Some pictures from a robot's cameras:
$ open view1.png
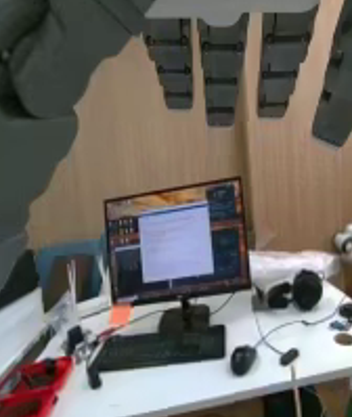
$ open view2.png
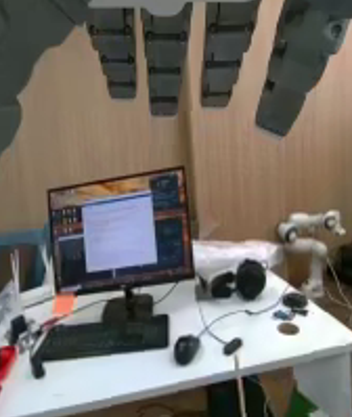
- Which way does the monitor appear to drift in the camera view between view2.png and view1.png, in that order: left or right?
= right
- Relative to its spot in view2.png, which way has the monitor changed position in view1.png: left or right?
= right
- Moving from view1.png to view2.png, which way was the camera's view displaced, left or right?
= right
